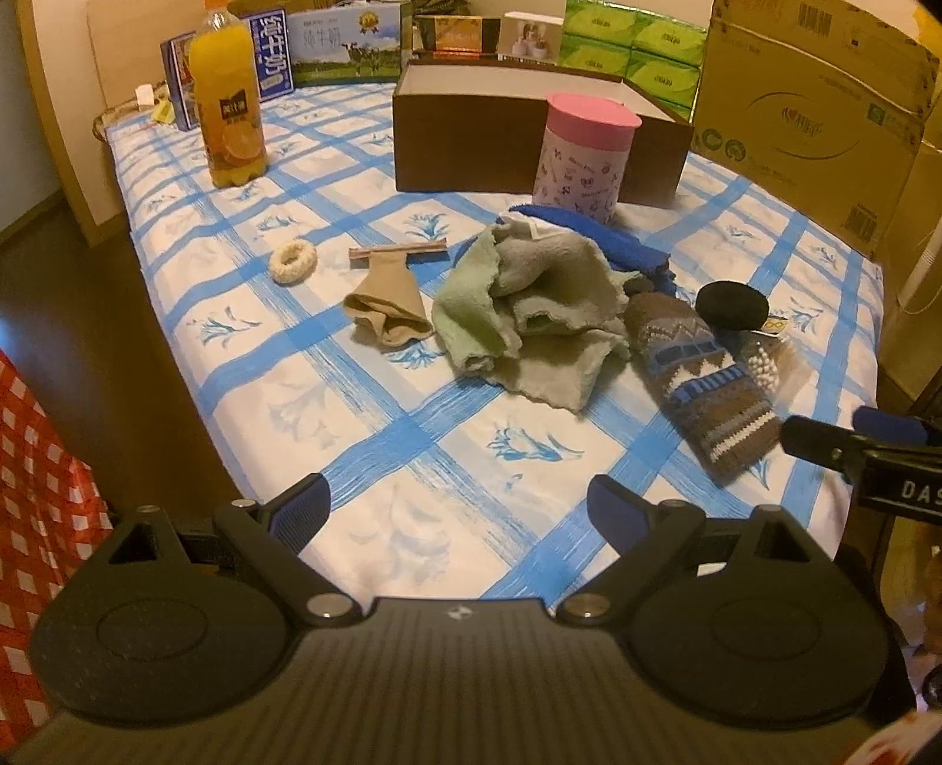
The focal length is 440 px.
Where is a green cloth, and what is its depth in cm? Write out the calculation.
Location: (524, 314)
Opposite edges: (449, 277), (624, 341)
Apparent span = sqrt((624 - 449)**2 + (341 - 277)**2) = 186 px
Actual span ~ 12.5 cm
Distance from the camera = focal length * actual span / apparent span = 440 * 12.5 / 186 = 29.6 cm
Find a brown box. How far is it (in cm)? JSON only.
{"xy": [469, 123], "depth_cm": 40.2}
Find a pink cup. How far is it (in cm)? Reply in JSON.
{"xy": [590, 133], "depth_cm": 32.6}
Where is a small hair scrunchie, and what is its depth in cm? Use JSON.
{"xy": [292, 261], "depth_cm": 37.2}
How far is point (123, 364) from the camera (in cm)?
97.9
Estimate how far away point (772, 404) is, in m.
0.28
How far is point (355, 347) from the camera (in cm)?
31.2
